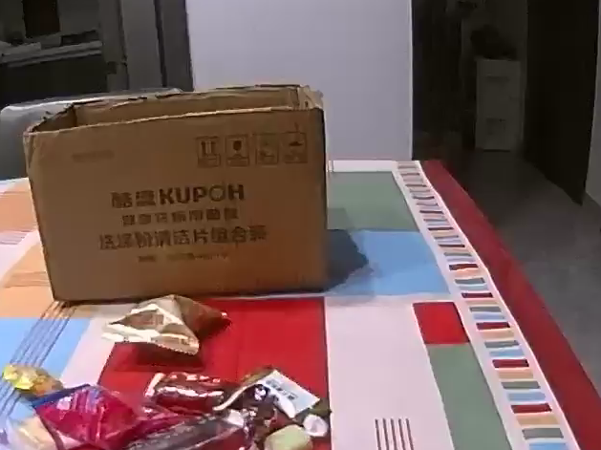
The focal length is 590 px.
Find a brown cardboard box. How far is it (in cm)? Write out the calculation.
Location: (188, 194)
Edges: (35, 201), (326, 185)
Span in pixels = sqrt((326 - 35)**2 + (201 - 185)**2) = 291 px
Physical span ~ 22.9 cm
Distance from the camera = focal length * physical span / span in pixels = 590 * 22.9 / 291 = 46.4 cm
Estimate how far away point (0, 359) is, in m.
0.433
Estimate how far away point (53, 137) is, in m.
0.422
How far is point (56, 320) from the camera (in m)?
0.481
